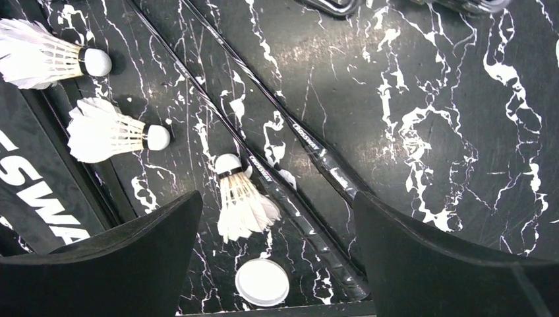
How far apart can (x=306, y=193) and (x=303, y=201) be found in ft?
0.04

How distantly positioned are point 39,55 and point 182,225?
0.851 feet

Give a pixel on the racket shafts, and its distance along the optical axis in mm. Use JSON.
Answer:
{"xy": [303, 135], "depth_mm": 267}

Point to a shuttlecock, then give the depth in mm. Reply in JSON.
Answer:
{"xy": [240, 201], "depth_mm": 277}

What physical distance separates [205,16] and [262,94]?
9.1 cm

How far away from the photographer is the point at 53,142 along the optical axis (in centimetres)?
32.5

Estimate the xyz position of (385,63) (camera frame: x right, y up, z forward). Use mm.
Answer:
(97, 90, 262)

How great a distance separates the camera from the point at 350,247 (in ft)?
1.05

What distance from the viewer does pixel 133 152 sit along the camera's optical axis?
32.6 cm

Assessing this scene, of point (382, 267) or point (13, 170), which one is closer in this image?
point (382, 267)

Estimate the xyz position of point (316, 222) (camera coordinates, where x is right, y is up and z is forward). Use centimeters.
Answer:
(3.8, -6.4, 29.9)

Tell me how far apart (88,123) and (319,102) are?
220mm

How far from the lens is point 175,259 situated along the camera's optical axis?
113 millimetres

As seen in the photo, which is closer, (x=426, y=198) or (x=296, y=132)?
(x=296, y=132)

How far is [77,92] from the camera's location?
0.31m

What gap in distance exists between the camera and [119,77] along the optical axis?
302 mm

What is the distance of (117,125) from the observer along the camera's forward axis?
0.28m

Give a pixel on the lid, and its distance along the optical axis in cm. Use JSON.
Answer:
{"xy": [262, 282], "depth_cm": 35.0}

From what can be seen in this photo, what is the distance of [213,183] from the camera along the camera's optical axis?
1.059 feet

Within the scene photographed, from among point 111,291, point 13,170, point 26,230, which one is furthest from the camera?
point 26,230
